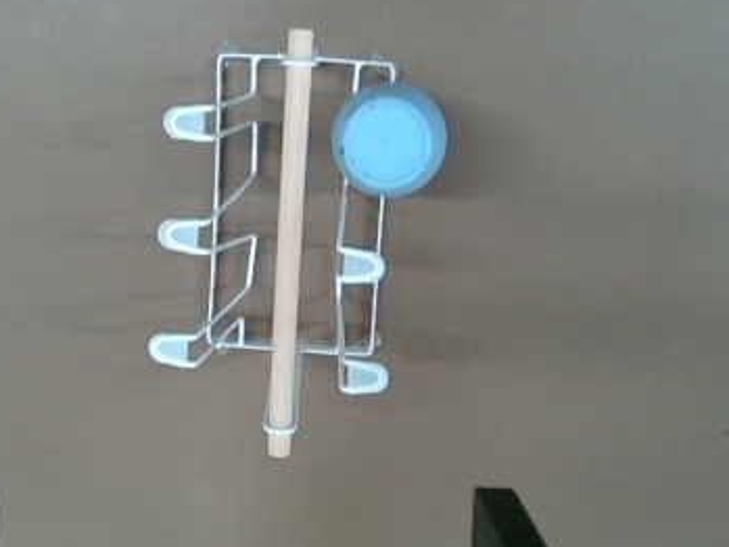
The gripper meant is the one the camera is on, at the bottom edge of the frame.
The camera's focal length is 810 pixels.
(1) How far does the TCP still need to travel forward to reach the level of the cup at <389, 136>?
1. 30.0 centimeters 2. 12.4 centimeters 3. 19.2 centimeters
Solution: 1
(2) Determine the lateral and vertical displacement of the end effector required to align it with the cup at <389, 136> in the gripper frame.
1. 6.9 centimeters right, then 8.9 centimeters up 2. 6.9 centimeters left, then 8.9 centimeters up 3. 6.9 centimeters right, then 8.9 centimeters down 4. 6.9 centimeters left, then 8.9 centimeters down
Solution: 1
